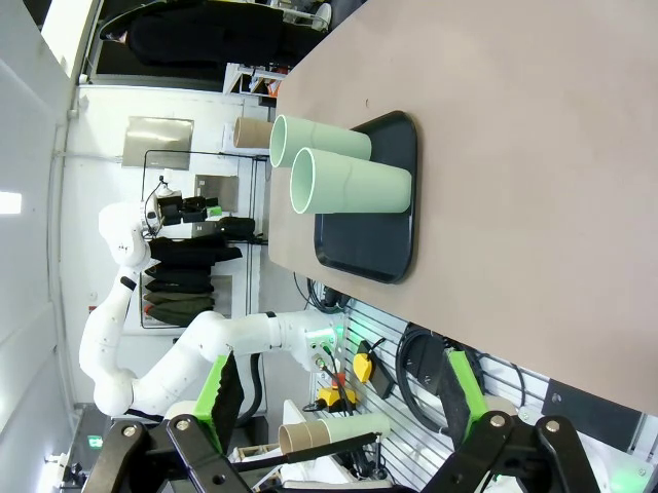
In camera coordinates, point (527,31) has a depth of 0.32 meters.
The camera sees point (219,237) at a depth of 4.05 meters.
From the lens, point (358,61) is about 0.66 meters away.
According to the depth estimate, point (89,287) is 3.65 meters from the camera.
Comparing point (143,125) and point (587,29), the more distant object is point (143,125).
